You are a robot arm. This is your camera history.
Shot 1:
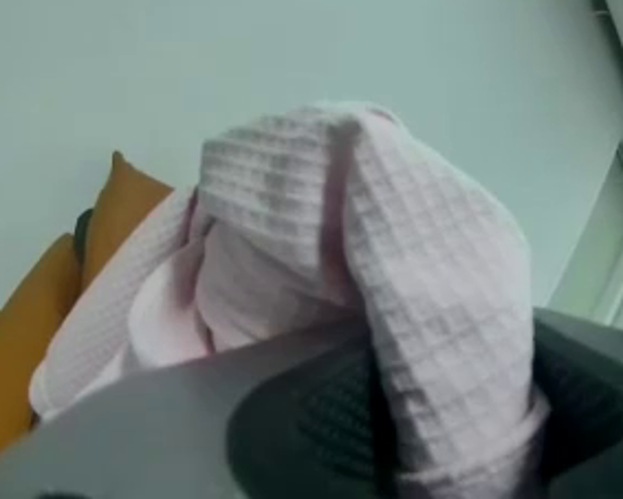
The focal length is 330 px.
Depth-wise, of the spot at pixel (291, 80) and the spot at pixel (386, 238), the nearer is the spot at pixel (386, 238).
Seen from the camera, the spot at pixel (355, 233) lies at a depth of 8 cm.
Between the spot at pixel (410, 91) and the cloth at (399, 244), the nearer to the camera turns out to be the cloth at (399, 244).
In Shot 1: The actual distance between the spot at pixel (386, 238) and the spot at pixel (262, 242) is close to 4 cm.
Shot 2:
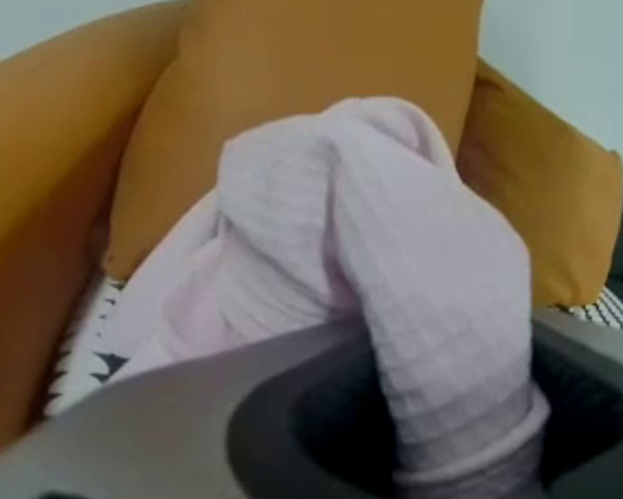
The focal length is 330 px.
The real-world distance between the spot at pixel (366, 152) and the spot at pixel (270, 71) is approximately 21 cm.
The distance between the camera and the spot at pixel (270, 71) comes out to 25 cm.
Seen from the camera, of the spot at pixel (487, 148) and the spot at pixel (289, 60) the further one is the spot at pixel (487, 148).
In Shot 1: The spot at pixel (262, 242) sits 10 cm from the camera.
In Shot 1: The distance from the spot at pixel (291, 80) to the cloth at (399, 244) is 92 cm.
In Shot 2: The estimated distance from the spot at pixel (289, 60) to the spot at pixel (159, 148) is 12 cm.
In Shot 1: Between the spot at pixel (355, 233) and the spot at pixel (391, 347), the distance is 3 cm.
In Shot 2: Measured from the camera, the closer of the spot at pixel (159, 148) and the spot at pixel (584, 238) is the spot at pixel (159, 148).
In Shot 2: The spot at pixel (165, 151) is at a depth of 25 cm.
